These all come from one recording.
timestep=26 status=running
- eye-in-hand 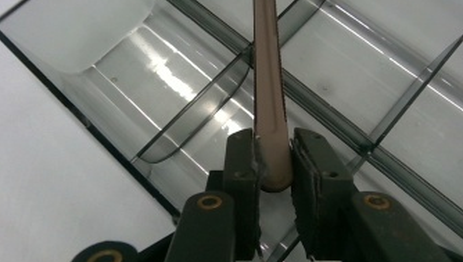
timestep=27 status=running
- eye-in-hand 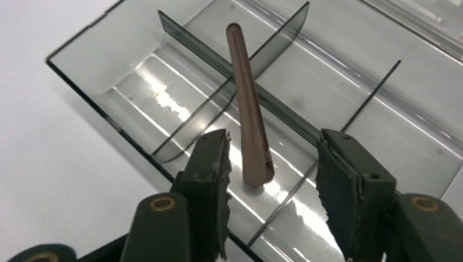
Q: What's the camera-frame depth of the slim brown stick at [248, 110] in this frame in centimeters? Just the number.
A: 13.2
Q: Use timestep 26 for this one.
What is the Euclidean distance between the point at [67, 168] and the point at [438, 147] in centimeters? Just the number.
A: 16.2
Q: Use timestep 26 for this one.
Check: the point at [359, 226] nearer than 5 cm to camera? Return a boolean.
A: false
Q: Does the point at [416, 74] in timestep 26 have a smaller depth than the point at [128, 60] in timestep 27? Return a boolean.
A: true
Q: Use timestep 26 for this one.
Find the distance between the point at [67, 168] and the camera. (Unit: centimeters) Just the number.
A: 13.6
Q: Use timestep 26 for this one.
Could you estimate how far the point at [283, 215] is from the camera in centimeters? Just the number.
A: 11.7
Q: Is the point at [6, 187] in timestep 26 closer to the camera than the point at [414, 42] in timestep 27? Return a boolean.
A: true
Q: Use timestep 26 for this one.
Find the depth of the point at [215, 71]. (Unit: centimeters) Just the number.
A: 14.1
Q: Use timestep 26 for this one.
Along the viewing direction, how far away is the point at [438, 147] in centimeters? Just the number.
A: 12.5
